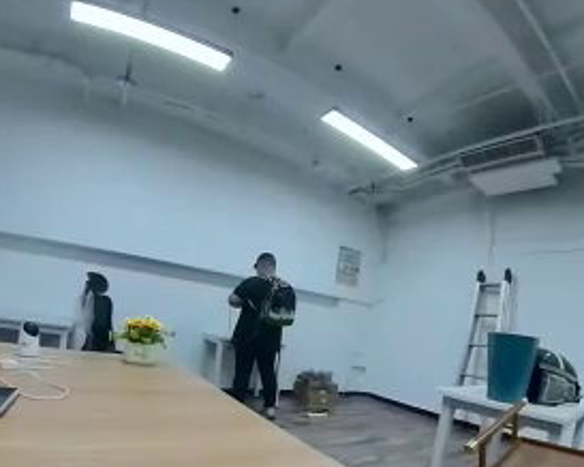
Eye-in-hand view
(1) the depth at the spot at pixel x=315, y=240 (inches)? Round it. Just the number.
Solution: 170
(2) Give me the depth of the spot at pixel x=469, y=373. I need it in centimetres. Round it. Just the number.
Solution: 315
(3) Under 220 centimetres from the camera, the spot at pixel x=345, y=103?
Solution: no
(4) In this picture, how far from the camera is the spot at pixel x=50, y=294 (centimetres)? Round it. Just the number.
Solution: 262
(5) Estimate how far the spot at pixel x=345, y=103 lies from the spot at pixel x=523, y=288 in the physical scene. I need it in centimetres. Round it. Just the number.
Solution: 269
